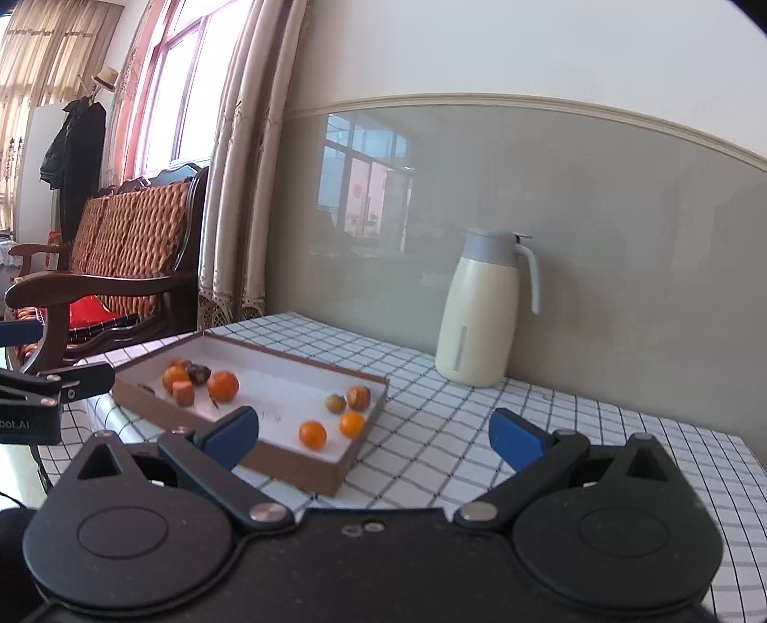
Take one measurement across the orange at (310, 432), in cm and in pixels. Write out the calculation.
Actual span ≈ 3.4 cm
Endpoints: (302, 424), (323, 446)
Span in the image = √((323 − 302)² + (446 − 424)²) = 30 px
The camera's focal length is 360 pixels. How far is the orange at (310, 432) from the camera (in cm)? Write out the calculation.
Distance from the camera = focal length × actual span / span in the image = 360 × 3.4 / 30 = 40.8 cm
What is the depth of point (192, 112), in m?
1.268
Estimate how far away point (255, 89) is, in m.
0.747
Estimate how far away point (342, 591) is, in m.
0.039
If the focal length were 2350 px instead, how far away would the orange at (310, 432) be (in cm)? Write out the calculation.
Distance from the camera = focal length × actual span / span in the image = 2350 × 3.4 / 30 = 266.3 cm
